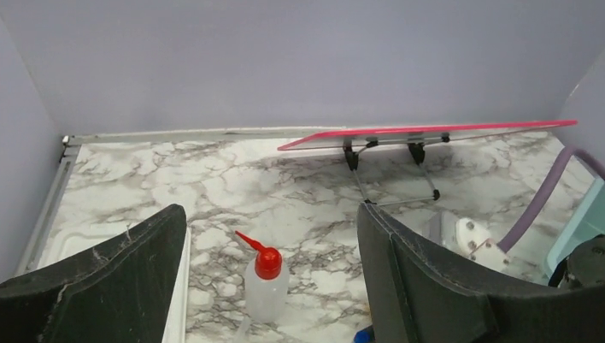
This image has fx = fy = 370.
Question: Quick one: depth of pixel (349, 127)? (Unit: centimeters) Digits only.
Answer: 87.9

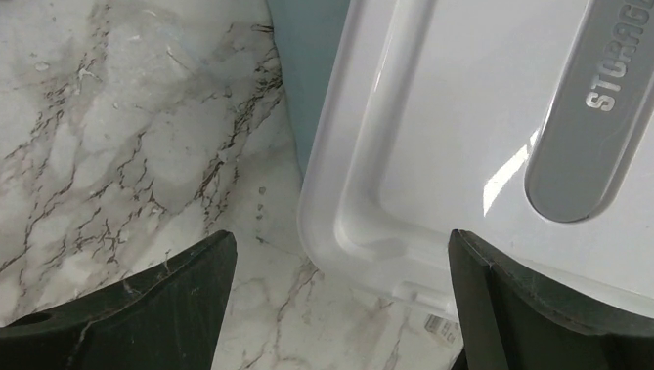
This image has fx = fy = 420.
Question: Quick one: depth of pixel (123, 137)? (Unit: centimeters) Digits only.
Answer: 26.4

